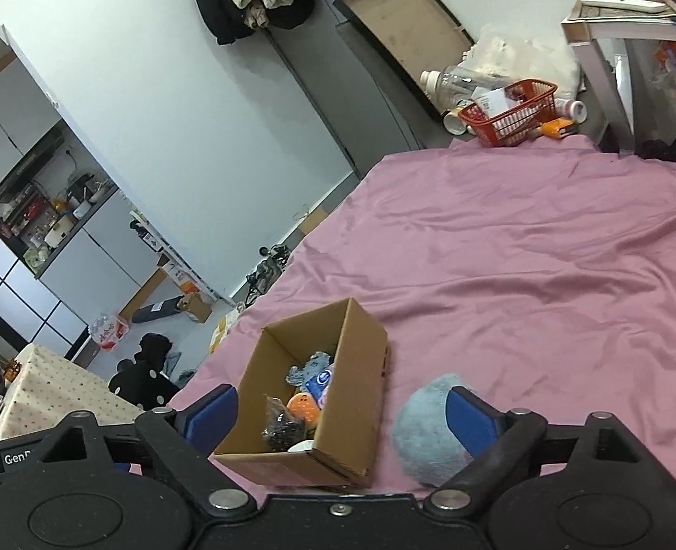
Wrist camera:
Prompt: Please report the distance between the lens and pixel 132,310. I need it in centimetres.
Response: about 238 centimetres

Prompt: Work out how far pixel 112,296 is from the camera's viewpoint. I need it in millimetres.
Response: about 2324 millimetres

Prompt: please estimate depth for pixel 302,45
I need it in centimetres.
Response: about 142 centimetres

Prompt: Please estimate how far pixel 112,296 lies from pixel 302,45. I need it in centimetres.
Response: about 203 centimetres

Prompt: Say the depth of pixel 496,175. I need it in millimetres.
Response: about 586 millimetres

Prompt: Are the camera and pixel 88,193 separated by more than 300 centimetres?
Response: no

